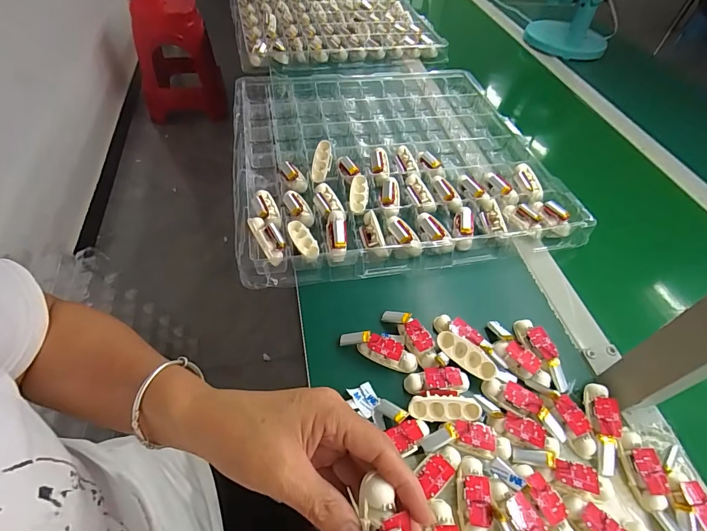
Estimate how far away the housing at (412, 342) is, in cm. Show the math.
Endpoints: (388, 310), (436, 366)
True size ≈ 7.9 cm
Size in pixels = √((436 − 388)² + (366 − 310)²) = 74 px
Focal length ≈ 380 px
Depth = focal length × true size ÷ size in pixels = 380 × 7.9 ÷ 74 = 40.6 cm
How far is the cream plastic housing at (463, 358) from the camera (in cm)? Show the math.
Endpoints: (437, 335), (496, 376)
True size ≈ 7.3 cm
Size in pixels = √((496 − 437)² + (376 − 335)²) = 72 px
Depth = focal length × true size ÷ size in pixels = 380 × 7.3 ÷ 72 = 38.5 cm
